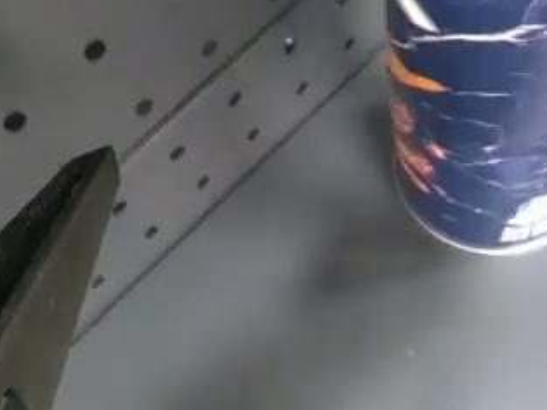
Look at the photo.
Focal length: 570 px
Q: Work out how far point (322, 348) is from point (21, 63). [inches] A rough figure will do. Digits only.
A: 5
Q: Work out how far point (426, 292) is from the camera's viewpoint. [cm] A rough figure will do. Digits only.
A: 19
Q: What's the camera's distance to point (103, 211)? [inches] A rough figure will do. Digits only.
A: 5
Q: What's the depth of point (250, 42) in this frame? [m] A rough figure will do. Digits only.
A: 0.17
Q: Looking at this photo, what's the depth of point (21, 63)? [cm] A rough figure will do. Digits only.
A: 13
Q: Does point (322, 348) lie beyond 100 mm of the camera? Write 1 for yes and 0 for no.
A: 1
